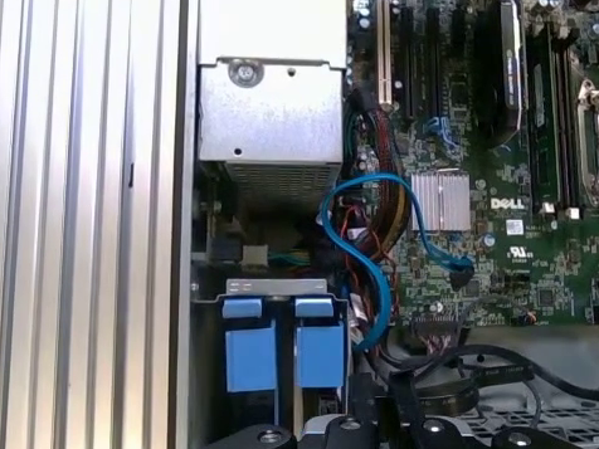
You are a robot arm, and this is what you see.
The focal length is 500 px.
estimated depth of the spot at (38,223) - 37 cm
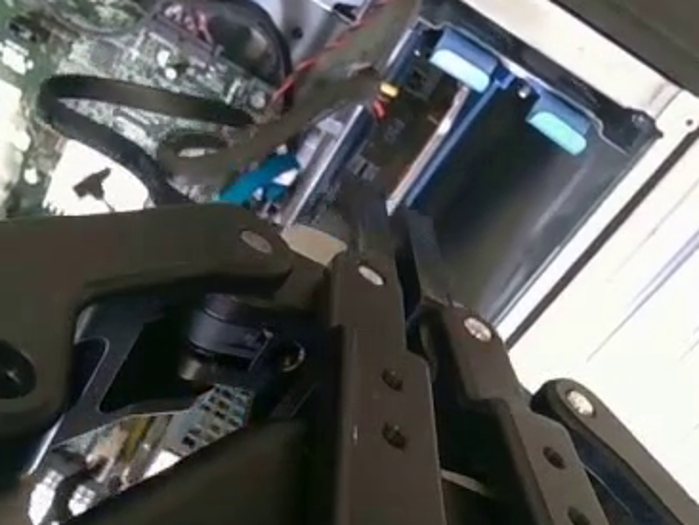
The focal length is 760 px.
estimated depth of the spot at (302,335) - 11 cm
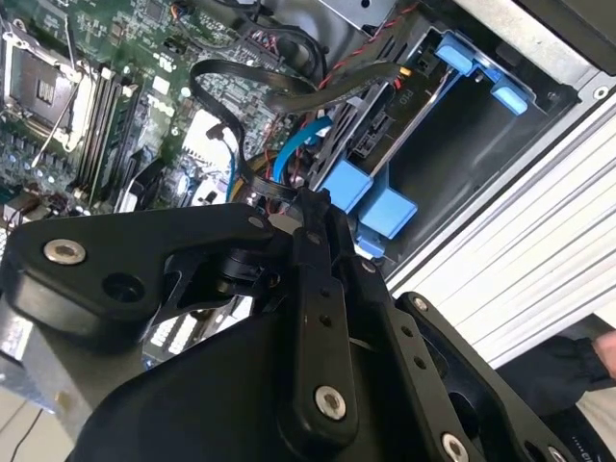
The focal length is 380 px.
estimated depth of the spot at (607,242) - 36 cm
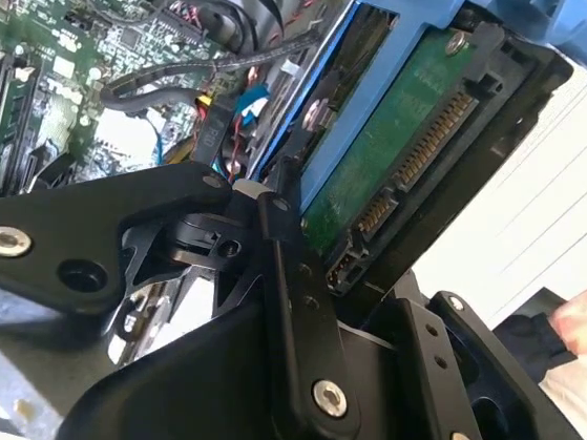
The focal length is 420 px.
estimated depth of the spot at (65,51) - 31 cm
